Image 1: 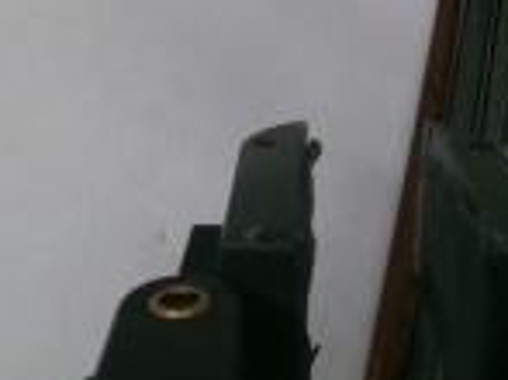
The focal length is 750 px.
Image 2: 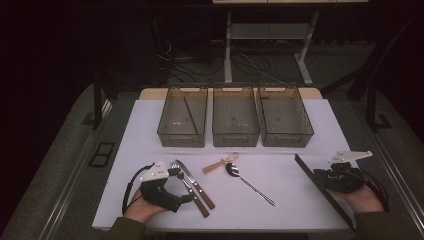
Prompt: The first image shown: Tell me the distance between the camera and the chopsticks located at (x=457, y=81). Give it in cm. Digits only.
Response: 15.2

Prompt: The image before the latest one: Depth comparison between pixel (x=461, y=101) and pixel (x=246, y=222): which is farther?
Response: pixel (x=461, y=101)

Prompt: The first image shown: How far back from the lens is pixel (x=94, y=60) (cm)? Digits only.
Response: 15.9

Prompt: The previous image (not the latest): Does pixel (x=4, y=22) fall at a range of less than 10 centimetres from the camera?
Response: nope

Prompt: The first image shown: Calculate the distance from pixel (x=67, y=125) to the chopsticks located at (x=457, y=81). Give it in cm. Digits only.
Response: 8.0

